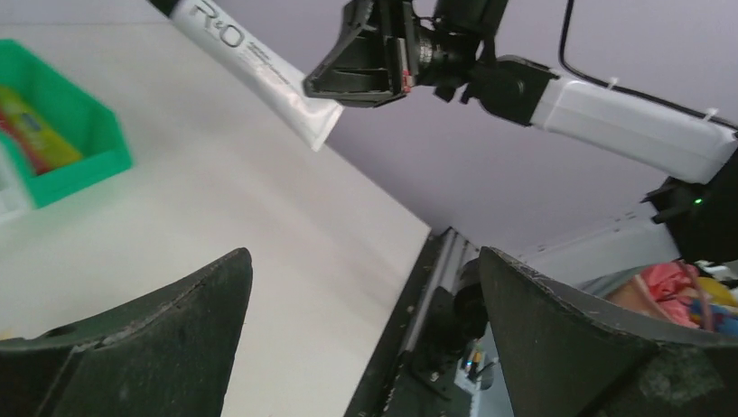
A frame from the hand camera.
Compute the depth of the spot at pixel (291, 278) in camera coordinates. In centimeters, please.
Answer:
Around 52.5 cm.
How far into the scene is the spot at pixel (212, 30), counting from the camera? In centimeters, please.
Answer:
Around 27.4 cm.
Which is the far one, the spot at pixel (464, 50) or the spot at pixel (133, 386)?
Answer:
The spot at pixel (464, 50).
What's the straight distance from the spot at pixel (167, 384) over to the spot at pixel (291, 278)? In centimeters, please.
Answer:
Around 44.6 cm.
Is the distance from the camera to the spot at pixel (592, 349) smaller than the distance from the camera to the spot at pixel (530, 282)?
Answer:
Yes.
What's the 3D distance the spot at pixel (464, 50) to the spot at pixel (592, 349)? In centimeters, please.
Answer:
Around 37.1 cm.
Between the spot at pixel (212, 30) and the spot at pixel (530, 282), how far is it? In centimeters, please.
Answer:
Around 27.2 cm.
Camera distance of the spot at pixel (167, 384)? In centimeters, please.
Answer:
Around 8.6 cm.
